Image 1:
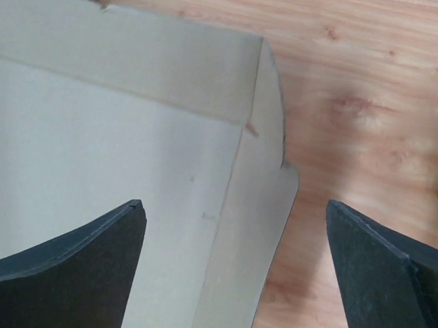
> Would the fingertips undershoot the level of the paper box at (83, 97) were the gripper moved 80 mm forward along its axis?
yes
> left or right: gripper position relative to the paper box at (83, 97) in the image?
right
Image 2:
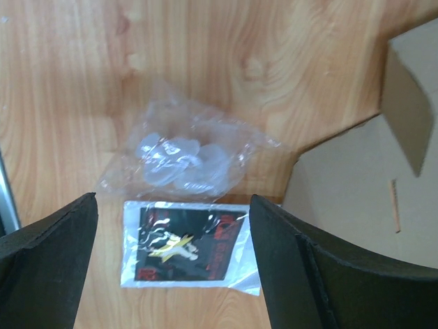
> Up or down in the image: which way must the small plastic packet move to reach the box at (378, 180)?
up
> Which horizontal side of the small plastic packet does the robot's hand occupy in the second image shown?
left
